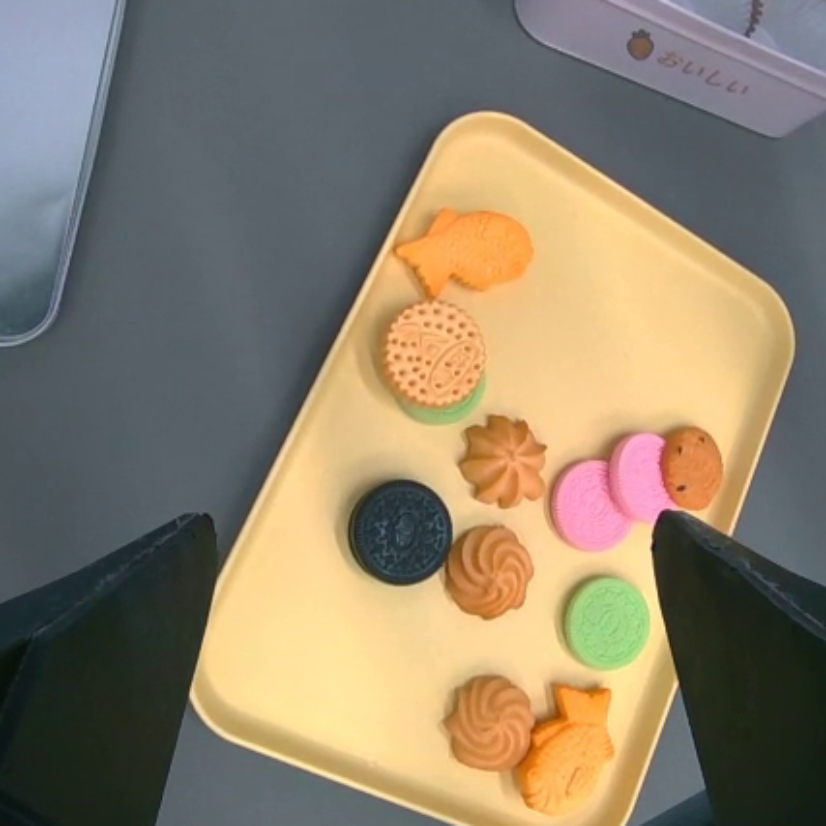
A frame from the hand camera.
How far to go forward till I'm level with the tray near (428, 637)?
(A) 24.7 cm (B) 47.6 cm (C) 6.7 cm (D) 12.9 cm
C
